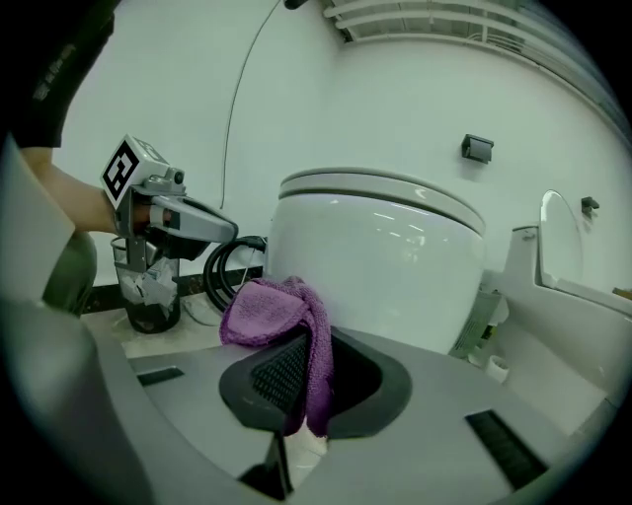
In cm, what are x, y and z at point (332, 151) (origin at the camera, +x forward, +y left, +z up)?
(99.1, -10.9, 75.9)

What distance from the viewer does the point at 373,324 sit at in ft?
0.375

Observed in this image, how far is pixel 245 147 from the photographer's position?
62.6cm

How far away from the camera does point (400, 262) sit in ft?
0.365

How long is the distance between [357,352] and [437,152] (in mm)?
1129

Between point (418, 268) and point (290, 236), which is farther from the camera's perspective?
point (290, 236)

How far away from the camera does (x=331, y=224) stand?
126 mm

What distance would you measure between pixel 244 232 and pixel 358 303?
795mm

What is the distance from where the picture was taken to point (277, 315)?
0.091m

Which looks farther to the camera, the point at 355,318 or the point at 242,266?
the point at 242,266

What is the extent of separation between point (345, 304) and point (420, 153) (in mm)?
1068

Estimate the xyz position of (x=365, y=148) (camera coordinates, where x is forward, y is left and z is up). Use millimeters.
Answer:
(870, -327, 711)

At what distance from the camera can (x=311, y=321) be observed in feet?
0.311

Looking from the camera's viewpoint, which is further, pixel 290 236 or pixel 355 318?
pixel 290 236

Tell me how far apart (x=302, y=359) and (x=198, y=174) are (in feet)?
2.495

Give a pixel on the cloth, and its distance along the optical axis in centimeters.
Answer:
(281, 317), 9.0 centimeters

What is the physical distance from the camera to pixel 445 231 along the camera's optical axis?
10.6cm

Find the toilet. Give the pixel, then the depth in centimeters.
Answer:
(385, 257), 11.3 centimeters

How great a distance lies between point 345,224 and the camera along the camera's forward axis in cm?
12.2
